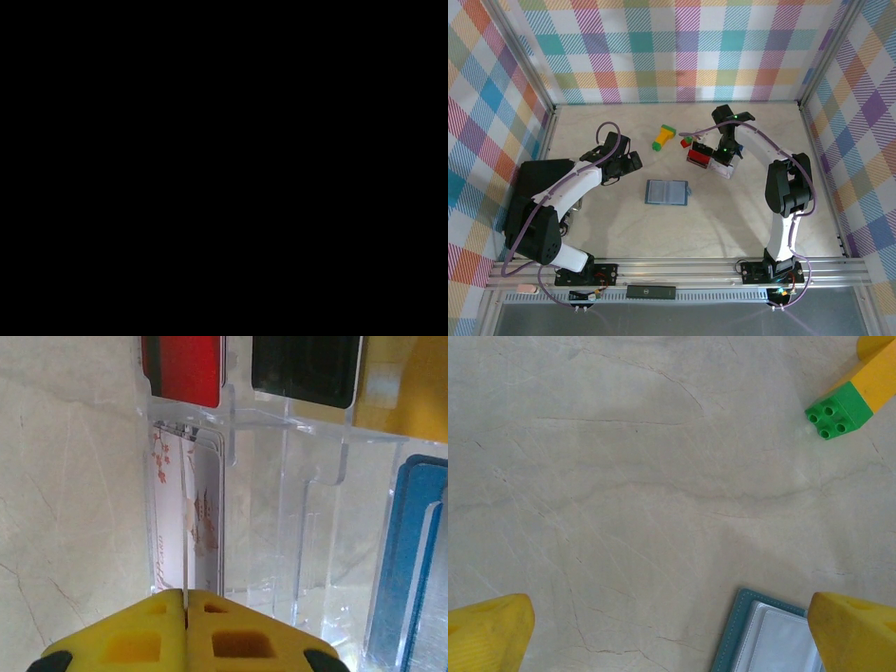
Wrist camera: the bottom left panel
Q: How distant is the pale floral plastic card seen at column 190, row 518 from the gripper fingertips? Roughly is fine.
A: Distance from the fingertips to the pale floral plastic card seen at column 190, row 518: 5 cm.
